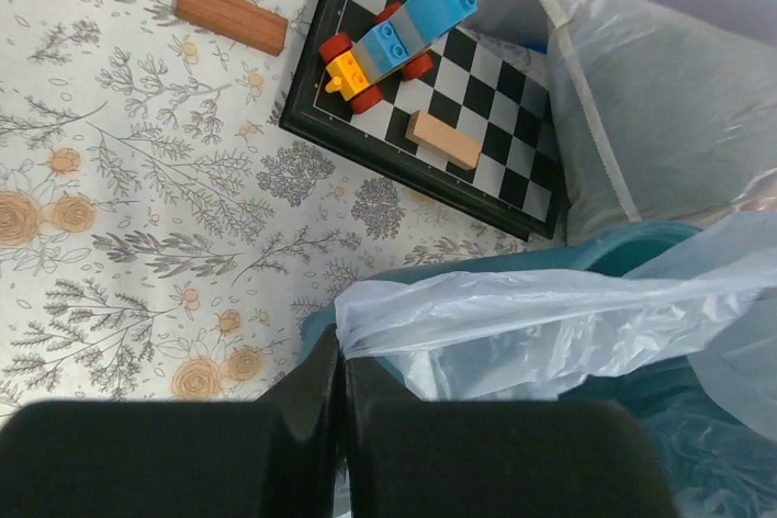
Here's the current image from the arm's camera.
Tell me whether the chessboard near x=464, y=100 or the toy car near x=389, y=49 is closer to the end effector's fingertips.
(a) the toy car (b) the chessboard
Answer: a
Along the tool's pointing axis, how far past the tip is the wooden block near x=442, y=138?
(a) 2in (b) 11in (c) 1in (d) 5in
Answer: b
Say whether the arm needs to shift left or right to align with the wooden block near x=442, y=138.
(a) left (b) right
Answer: b
